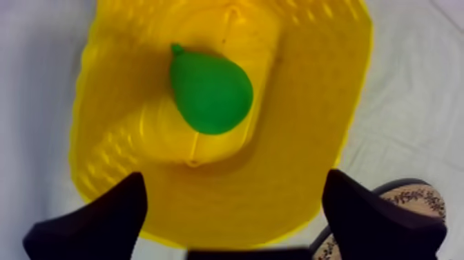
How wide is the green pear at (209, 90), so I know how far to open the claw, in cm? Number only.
7.2
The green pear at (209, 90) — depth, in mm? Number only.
205
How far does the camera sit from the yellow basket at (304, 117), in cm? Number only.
22.9
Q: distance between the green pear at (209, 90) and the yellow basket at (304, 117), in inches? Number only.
3.4
